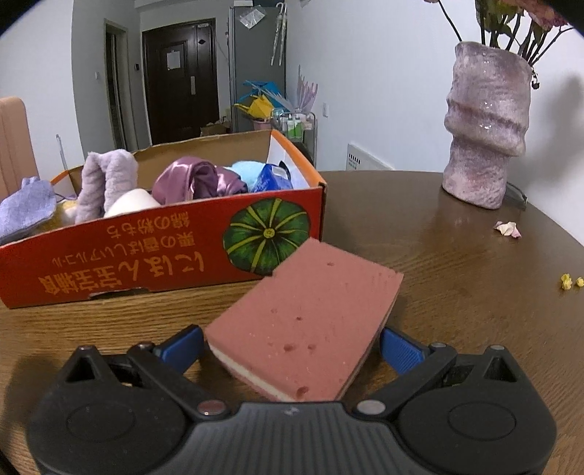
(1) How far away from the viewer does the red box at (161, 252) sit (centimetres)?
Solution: 16.7 cm
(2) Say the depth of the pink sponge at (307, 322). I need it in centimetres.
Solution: 11.9 cm
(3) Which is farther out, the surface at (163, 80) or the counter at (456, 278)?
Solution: the surface at (163, 80)
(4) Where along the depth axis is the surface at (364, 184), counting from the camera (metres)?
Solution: 0.361 m
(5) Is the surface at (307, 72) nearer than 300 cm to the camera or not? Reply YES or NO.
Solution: YES
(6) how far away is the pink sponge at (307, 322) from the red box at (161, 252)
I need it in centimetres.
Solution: 11.1 cm
